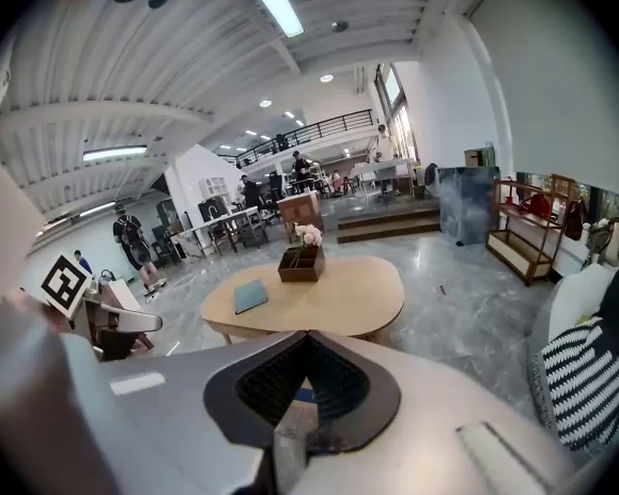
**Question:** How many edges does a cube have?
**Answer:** Twelve edges

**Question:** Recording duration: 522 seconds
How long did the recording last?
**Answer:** The recording lasted 522 seconds.

**Question:** Who's closer to the camera, the surface at (178, 170) or the surface at (414, 344)? Format: JSON
**Answer:** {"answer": "surface at (414, 344)"}

**Question:** distance the table at (318, 291) and the surface at (355, 172)
(in metres) Format: JSON
**Answer:** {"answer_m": 2.93}

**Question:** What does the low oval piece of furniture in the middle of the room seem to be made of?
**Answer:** It seems to be made of light-coloured wood.

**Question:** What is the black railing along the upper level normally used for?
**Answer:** It is normally used to keep people from falling off the edge.

**Question:** Which is nearer in depth, the surface at (375, 228) or the surface at (253, 320)? Format: JSON
**Answer:** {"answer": "surface at (253, 320)"}

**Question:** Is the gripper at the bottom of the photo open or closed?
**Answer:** It looks closed at the tips

**Question:** Seen from the camera, which is farther off, the surface at (311, 219) or the table at (318, 291)? Format: JSON
**Answer:** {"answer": "surface at (311, 219)"}

